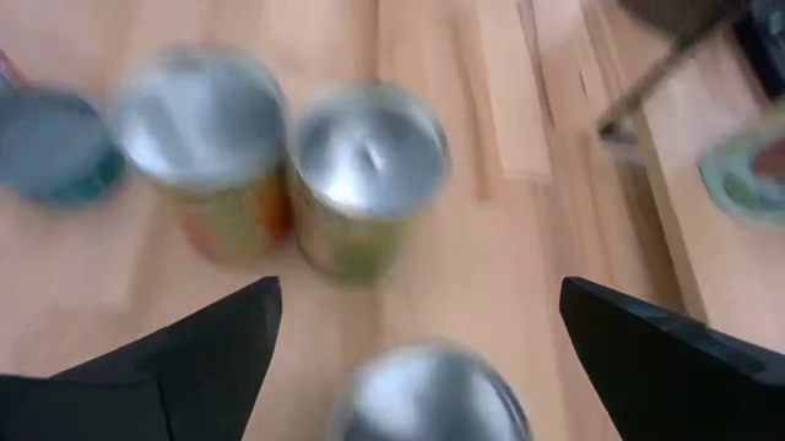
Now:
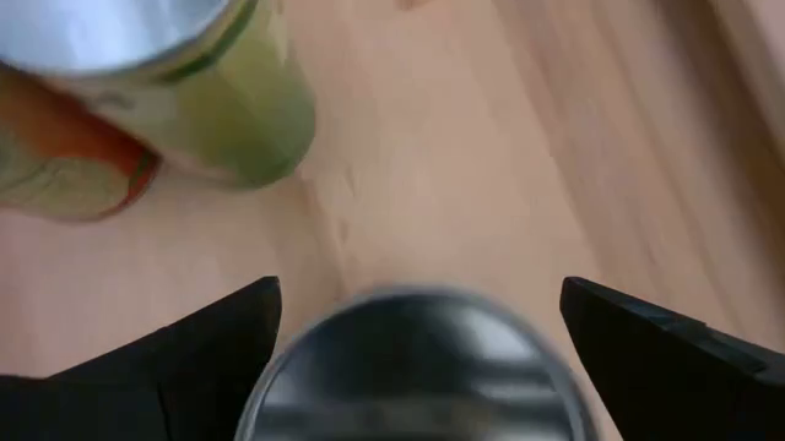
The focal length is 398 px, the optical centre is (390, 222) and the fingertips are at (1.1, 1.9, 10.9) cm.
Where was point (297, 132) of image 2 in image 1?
[390, 258]
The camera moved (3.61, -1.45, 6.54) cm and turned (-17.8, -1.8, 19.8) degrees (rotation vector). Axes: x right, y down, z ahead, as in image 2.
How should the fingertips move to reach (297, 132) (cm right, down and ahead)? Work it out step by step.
In image 1: (390, 258)
Lens distortion: small
Without the rotation = (390, 258) rotated by (17.8, 1.8, -19.8) degrees = (393, 131)
Shift in x = 393 - 297 = 96 px
Pixels from centre = 393 - 390 = 3 px
Depth = (focal length * move right - pixels from centre * move ahead) / shift = (398 * 3.61 - 3 * 6.54) / 96 = (1436.78 - 19.62) / 96 = 1417.16 / 96 = 14.8 cm
Right of the camera = (x - centre x) * depth / focal length = (297 - 390) * 14.8 / 398 = -3.5 cm
Down from the camera = (y - centre y) * depth / focal length = (132 - 222) * 14.8 / 398 = -3.3 cm
From the fingertips = (right, down, depth) - fingertips = (-3.5, -3.3, 14.8) - (1.1, 1.9, 10.9) = (-4.6, -5.2, 3.9) cm
Is that point where the fingertips would close? no
